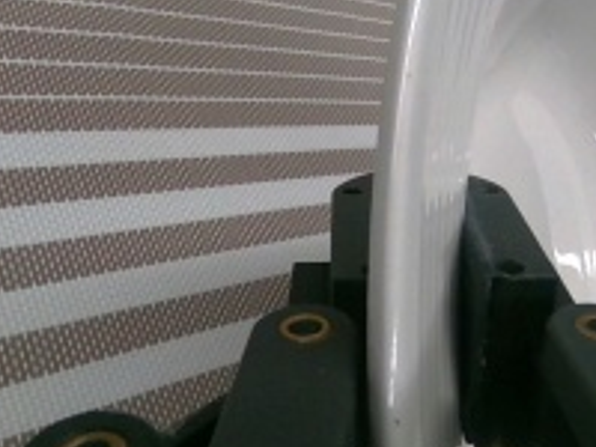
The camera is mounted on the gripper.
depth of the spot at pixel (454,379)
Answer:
It's about 86 mm away.
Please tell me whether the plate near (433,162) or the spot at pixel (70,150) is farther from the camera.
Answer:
The spot at pixel (70,150) is the farther one.
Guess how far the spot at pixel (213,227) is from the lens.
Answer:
Depth: 206 mm.
